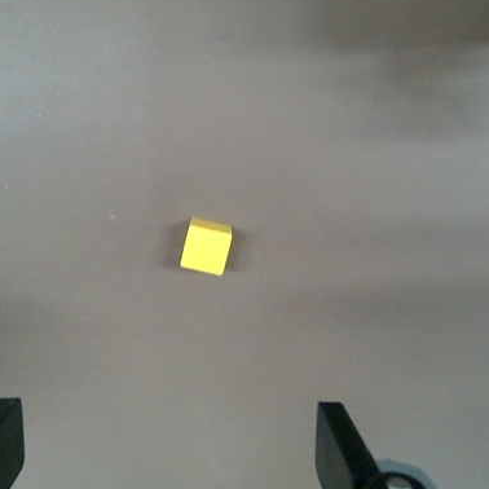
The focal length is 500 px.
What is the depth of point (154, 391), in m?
0.66
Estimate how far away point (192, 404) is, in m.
0.66
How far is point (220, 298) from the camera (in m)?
0.63
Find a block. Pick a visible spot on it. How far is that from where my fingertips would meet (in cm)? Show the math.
Where the fingertips would meet: at (174, 414), depth ≈ 16.4 cm
Block: at (208, 239), depth ≈ 56.5 cm
Ahead = object depth − fingertip depth = 56.5 − 16.4 = 40.1 cm
Right of the fingertips ≈ 1.2 cm
Down from the fingertips ≈ -5.1 cm
Straight-line distance = √(ahead² + right² + down²) = √(40.1² + 1.2² + (-5.1)²) = 40.4 cm
